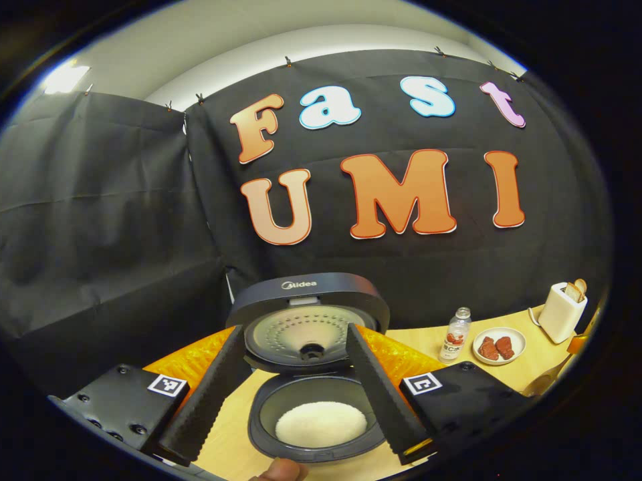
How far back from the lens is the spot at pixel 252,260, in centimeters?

103.6 centimeters

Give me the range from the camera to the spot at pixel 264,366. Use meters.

0.315 meters

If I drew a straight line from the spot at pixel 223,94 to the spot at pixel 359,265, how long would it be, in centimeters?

119.9 centimeters

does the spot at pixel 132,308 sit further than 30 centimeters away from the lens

Yep

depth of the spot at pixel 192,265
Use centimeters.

83.0 centimeters

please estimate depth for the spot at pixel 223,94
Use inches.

32.0 inches

